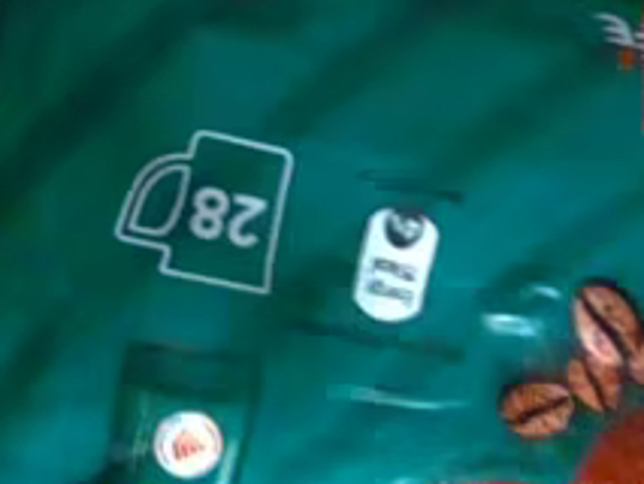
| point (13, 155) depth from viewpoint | 0.110 meters |
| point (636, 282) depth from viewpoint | 0.137 meters |
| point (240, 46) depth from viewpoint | 0.116 meters |
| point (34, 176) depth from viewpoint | 0.110 meters |
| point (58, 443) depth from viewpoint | 0.110 meters |
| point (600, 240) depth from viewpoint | 0.135 meters |
